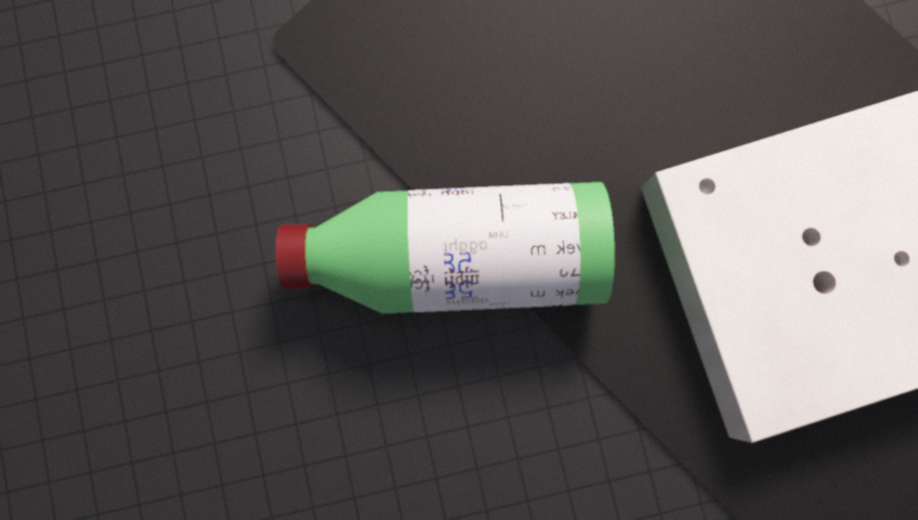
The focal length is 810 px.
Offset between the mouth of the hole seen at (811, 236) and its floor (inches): 0.5
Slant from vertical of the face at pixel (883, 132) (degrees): 90
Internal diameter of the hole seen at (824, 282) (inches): 0.4
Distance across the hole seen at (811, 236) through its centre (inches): 0.4
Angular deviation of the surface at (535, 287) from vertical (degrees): 40
